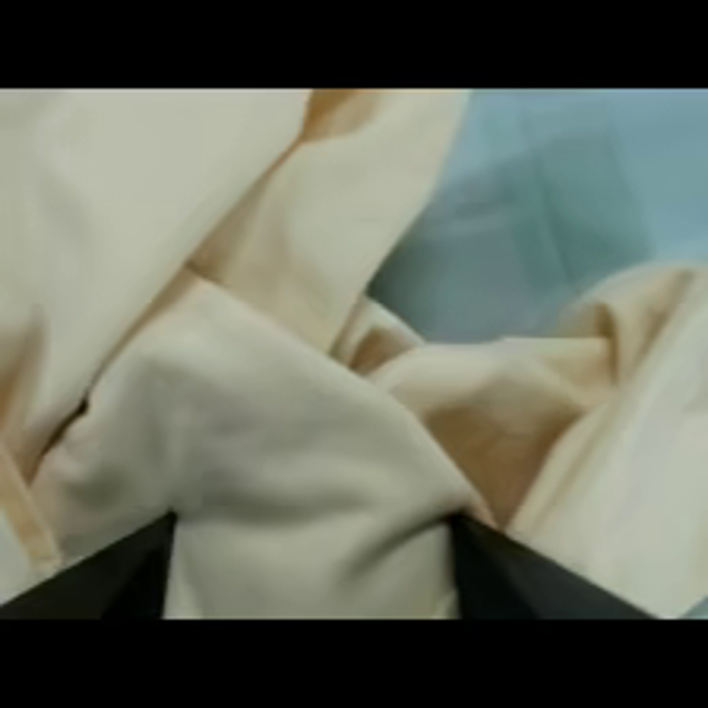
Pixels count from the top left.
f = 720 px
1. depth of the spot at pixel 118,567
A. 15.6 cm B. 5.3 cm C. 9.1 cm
A
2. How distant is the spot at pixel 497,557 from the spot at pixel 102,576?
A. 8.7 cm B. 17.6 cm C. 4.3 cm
A
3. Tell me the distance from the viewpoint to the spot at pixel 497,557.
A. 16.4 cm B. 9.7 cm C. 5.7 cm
A
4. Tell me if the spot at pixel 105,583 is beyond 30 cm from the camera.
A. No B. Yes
A
